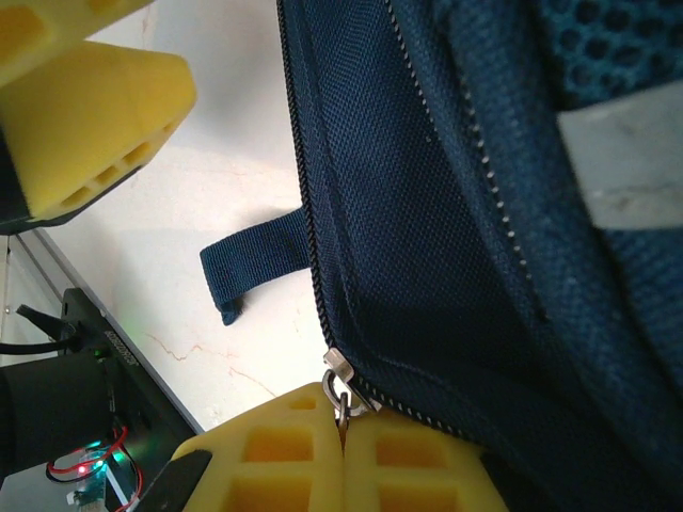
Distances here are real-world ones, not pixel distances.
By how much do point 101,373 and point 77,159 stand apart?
0.20 m

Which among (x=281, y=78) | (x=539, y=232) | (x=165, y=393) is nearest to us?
(x=539, y=232)

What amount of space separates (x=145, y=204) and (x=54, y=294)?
20.4 cm

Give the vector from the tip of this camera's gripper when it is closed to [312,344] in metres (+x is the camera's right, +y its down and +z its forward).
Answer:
(-0.012, 0.002, 0.075)

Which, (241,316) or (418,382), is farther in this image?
(241,316)

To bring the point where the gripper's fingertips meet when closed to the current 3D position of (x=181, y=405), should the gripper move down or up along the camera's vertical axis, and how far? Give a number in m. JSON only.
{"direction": "down", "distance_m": 0.053}

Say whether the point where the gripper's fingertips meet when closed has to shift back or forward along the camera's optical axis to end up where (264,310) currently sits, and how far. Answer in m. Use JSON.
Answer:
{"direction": "forward", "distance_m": 0.094}

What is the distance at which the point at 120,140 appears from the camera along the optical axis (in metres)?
0.12

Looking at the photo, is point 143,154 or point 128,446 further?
point 128,446

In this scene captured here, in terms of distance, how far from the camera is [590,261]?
5.7cm

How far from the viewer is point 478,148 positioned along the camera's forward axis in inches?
2.47

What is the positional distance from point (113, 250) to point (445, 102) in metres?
0.29

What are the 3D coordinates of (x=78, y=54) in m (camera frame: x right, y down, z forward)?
(-0.073, -0.056, 0.116)

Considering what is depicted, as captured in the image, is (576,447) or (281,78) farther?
(281,78)

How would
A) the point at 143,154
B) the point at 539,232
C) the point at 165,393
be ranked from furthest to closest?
the point at 165,393
the point at 143,154
the point at 539,232

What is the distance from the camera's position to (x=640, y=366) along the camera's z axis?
0.185ft

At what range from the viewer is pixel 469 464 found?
61 mm

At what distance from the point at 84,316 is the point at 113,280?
1.80 inches

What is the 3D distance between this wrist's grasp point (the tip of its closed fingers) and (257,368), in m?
0.11

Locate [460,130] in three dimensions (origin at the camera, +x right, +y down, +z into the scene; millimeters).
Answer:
(18, -19, 64)

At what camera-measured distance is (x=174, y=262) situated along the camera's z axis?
0.24 m

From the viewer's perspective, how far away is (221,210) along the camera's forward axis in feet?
0.68

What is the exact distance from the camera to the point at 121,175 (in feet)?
0.44

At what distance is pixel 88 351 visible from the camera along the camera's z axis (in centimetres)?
28.7

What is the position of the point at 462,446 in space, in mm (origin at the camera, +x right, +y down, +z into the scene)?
(19, 30, 66)

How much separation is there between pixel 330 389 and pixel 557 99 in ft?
0.21

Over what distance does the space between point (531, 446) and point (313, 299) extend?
0.11 m
